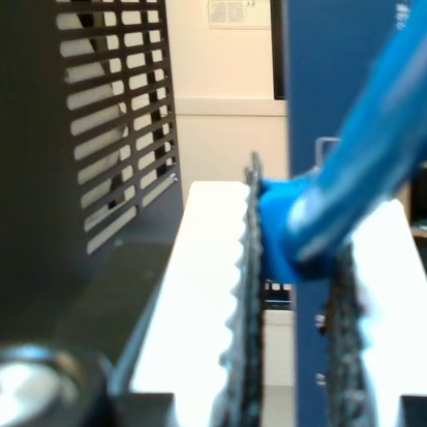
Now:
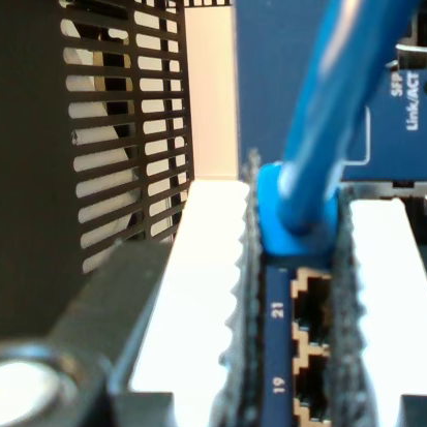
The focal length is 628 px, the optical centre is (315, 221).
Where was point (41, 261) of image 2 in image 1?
[43, 199]
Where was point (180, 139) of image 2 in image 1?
[160, 71]
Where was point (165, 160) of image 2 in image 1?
[148, 94]
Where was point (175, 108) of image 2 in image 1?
[155, 39]
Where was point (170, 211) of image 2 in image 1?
[154, 145]
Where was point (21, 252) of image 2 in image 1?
[25, 192]
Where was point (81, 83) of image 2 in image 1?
[69, 20]
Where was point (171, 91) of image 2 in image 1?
[151, 22]
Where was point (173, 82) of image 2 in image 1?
[152, 12]
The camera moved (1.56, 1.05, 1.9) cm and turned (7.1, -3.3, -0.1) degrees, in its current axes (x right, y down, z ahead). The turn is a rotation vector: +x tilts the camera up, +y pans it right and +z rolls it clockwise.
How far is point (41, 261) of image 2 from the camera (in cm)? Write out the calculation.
In image 1: (43, 199)
Lens distortion: small
Corrected for the turn = (43, 199) rotated by (-7.1, 3.3, 0.1) degrees = (84, 276)
Disparity in x = 84 - 41 = 43 px
Pixels from centre = 84 - 315 = -231 px
Depth = (focal length * move right - pixels from centre * move ahead) / disparity = (628 * 1.56 - (-231) * 1.9) / 43 = (979.68 - (-438.9)) / 43 = 1418.58 / 43 = 33.0 cm
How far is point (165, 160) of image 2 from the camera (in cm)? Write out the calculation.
In image 1: (148, 94)
Lens distortion: small
Corrected for the turn = (148, 94) rotated by (-7.1, 3.3, 0.1) degrees = (189, 174)
Disparity in x = 189 - 165 = 24 px
Pixels from centre = 189 - 315 = -126 px
Depth = (focal length * move right - pixels from centre * move ahead) / disparity = (628 * 1.56 - (-126) * 1.9) / 24 = (979.68 - (-239.4)) / 24 = 1219.08 / 24 = 50.8 cm
